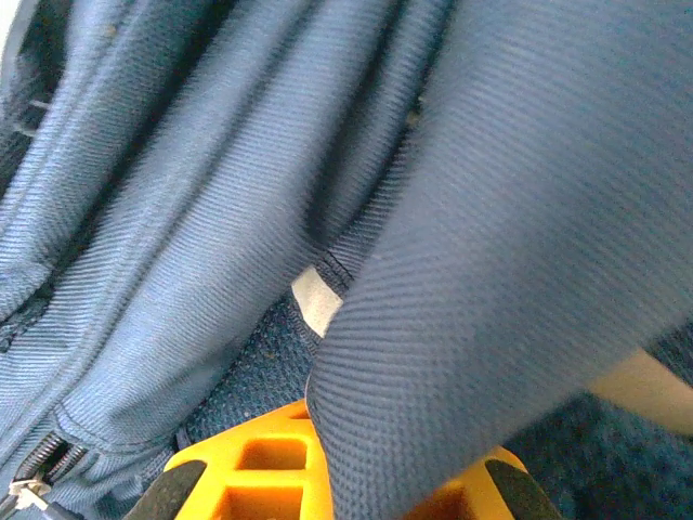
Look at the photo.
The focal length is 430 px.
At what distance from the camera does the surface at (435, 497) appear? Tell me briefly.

Estimated at 5.9 centimeters.

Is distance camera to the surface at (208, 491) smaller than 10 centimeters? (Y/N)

Y

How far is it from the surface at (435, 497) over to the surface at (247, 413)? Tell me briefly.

It comes to 8.3 centimeters.

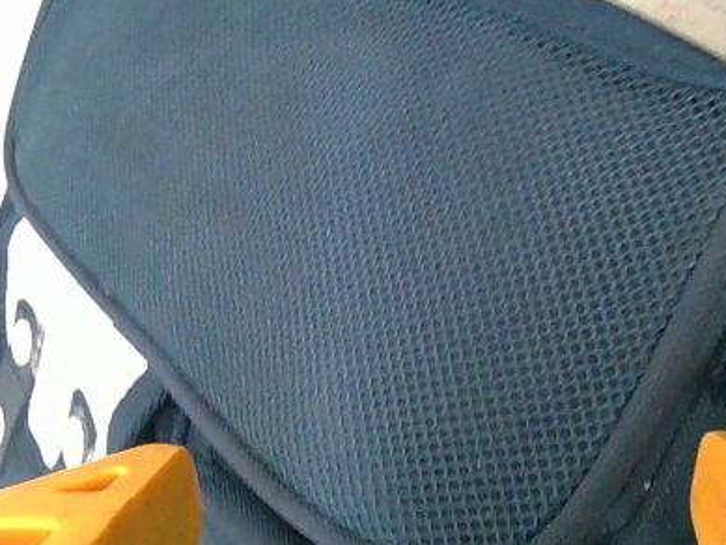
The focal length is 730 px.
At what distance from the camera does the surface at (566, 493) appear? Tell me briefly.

Estimated at 11.2 centimeters.

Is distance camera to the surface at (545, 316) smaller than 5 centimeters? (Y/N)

N

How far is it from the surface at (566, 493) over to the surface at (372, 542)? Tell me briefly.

It comes to 3.6 centimeters.

